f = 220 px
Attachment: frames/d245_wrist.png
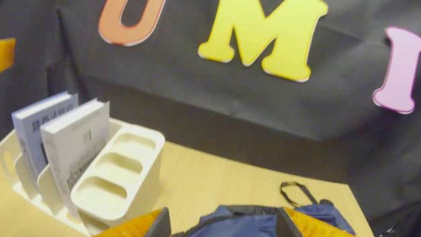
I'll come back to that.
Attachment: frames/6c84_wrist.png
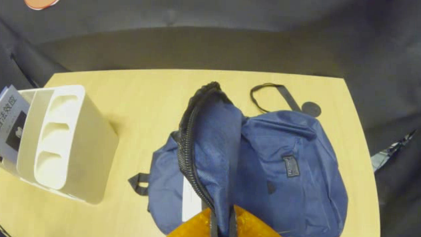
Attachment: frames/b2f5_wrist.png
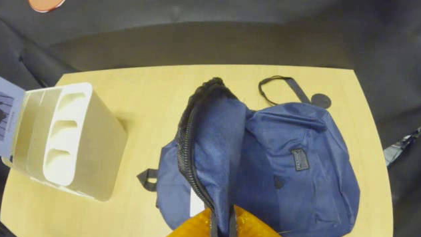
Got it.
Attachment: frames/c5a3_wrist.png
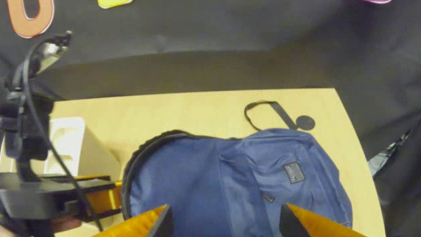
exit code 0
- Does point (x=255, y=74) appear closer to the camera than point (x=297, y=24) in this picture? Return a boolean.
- false
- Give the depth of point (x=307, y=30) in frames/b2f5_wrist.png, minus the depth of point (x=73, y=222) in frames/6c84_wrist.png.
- 92 mm
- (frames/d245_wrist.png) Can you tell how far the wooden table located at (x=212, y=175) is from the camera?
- 692 mm
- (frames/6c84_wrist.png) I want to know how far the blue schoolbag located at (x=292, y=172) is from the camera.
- 398 mm
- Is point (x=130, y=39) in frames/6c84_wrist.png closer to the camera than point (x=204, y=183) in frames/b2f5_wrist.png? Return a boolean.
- false
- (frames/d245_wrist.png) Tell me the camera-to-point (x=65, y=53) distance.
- 842 mm
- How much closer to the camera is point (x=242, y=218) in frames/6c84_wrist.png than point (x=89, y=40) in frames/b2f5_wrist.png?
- 553 mm
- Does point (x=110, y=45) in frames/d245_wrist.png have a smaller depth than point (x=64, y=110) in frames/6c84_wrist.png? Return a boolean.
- false
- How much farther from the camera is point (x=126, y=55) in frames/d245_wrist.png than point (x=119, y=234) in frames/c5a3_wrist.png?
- 671 mm
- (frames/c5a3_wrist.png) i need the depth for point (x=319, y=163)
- 428 mm
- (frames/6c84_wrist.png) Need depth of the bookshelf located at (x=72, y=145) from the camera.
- 368 mm
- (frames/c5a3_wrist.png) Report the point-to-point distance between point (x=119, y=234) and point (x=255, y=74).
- 622 mm
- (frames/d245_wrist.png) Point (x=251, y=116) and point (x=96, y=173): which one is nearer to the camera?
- point (x=96, y=173)
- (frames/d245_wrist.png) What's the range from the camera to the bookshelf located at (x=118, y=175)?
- 383 mm
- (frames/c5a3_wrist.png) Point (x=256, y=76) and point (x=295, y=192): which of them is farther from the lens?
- point (x=256, y=76)
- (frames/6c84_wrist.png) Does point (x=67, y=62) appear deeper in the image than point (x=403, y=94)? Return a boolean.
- true
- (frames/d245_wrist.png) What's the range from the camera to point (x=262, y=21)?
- 623 mm
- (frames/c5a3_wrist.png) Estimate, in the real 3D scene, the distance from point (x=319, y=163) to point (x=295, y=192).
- 96 mm
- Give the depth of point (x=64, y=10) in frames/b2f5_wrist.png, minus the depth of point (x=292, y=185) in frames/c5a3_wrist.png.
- 127 mm
